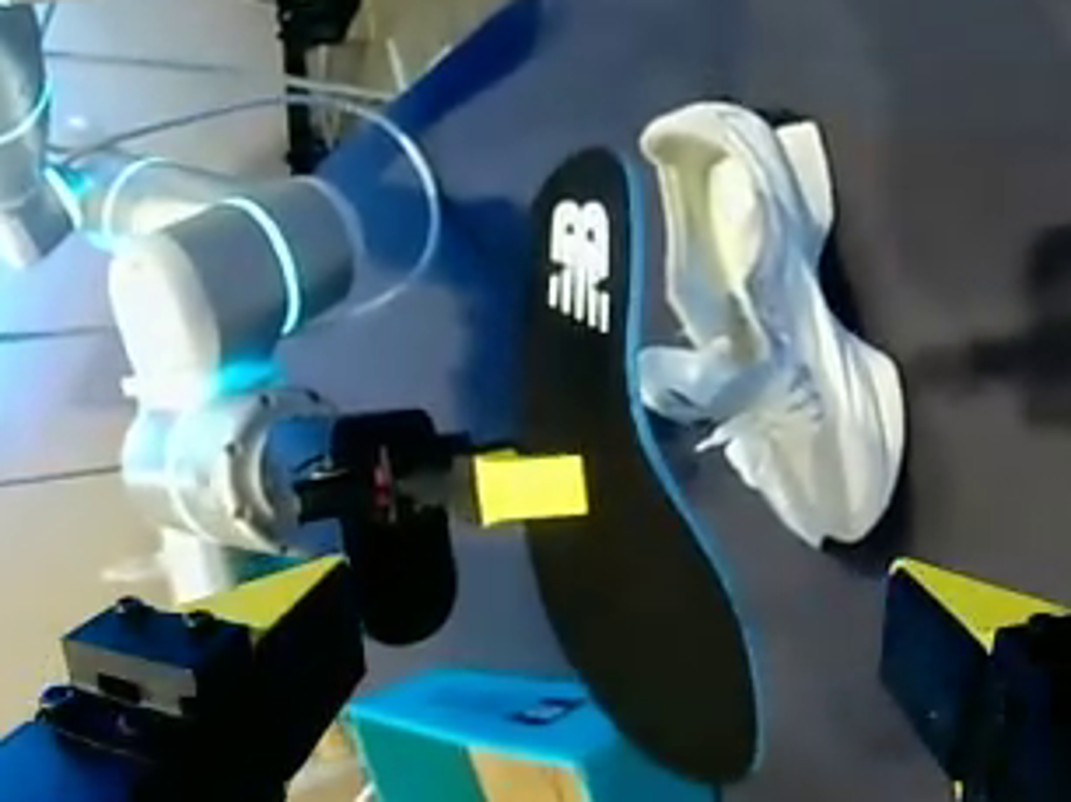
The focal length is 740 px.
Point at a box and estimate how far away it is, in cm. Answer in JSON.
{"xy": [456, 765], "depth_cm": 73.2}
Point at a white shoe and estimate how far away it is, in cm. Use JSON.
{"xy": [796, 397], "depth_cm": 40.4}
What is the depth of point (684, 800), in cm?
51.4
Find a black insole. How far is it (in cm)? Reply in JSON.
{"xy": [635, 593], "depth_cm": 25.2}
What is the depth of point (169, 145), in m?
2.025
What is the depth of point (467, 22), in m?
1.906
